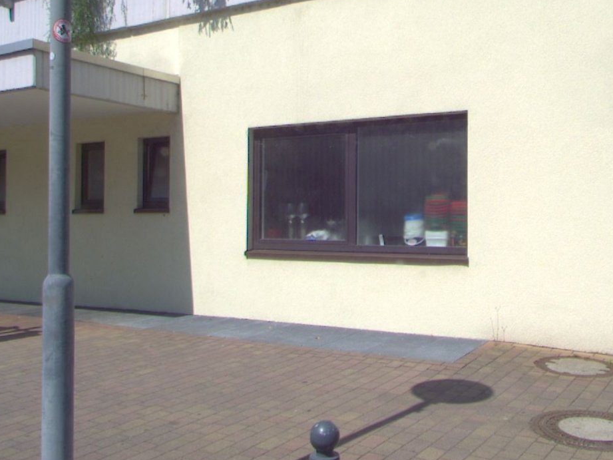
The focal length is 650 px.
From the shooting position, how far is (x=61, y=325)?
8.22 metres

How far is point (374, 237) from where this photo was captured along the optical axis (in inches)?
307

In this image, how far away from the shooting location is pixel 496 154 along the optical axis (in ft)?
21.4

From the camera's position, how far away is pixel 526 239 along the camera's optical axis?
6.37m

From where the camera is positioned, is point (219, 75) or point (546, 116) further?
point (219, 75)

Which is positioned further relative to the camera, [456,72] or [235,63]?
[235,63]

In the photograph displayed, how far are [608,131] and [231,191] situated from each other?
4.65 meters

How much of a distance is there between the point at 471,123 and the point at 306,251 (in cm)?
253

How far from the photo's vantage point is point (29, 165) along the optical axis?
10828 mm

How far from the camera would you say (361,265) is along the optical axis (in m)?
7.44

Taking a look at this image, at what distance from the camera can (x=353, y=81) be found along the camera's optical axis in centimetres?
746

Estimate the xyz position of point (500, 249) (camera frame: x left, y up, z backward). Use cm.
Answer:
(-199, -20, -651)

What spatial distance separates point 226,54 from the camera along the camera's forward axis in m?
8.56

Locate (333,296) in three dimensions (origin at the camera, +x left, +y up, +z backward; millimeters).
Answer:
(-334, -747, -7667)

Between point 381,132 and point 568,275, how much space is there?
2560 millimetres

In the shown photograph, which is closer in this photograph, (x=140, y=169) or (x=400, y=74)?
(x=400, y=74)

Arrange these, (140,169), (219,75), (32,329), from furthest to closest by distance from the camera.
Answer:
(140,169) → (219,75) → (32,329)

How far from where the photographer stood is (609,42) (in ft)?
19.3

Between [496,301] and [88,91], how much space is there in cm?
515

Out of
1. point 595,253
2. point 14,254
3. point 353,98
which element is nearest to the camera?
point 595,253

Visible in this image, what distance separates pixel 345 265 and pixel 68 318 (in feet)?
12.4

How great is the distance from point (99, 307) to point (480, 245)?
5.78 meters

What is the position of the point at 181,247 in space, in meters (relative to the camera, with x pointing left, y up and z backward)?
(1.64, -0.22, -9.01)
